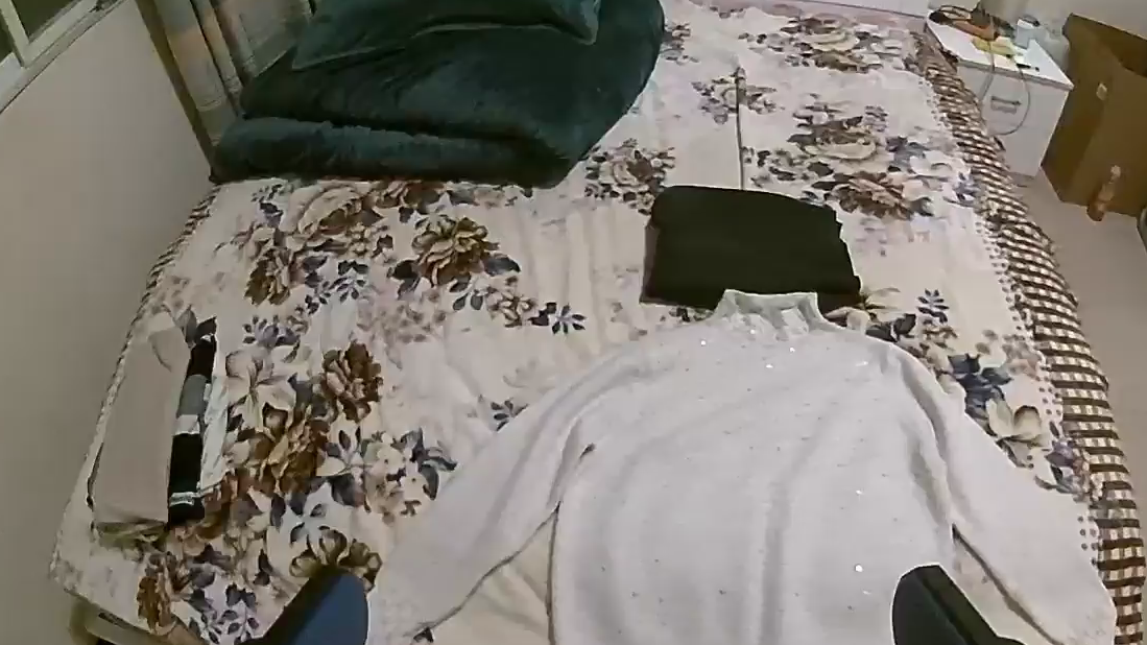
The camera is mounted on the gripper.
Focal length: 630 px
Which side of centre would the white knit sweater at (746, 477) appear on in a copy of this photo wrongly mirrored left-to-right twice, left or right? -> Right
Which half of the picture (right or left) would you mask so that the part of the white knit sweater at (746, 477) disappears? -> Right
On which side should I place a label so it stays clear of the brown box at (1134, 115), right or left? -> Left
